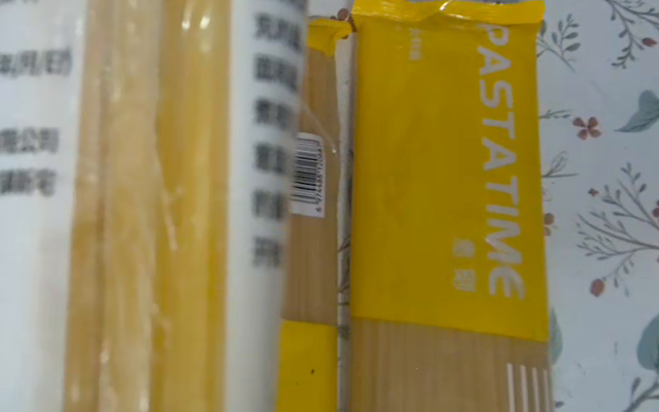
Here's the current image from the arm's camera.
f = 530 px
When you look at this picture and think about how far things are from the camera, which would you say is nearer, the surface at x=651, y=341 or the surface at x=448, y=283? The surface at x=448, y=283
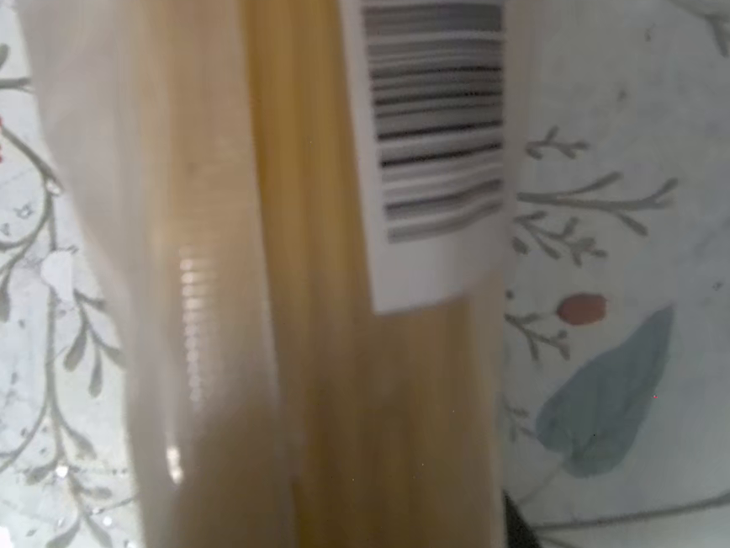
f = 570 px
When you look at this picture and think about how far things are from the camera, which would you say is nearer, the surface at x=260, y=535 or the surface at x=620, y=39? The surface at x=260, y=535
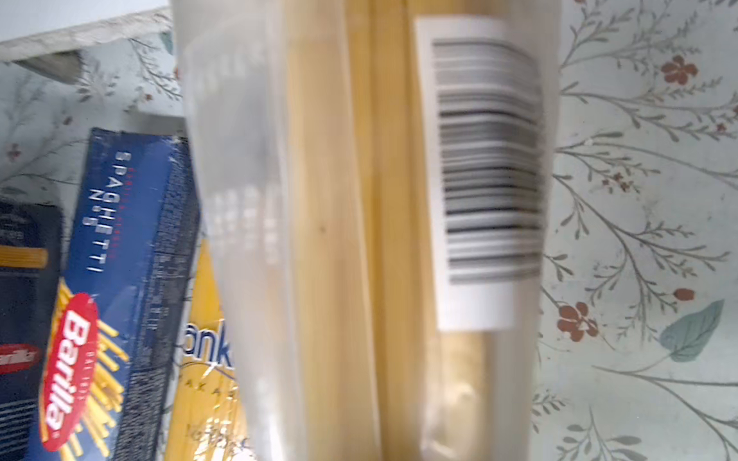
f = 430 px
When you look at this picture and think about how far things are from the camera, which would you say is nearer, the surface at x=217, y=316 or the surface at x=97, y=83? The surface at x=217, y=316
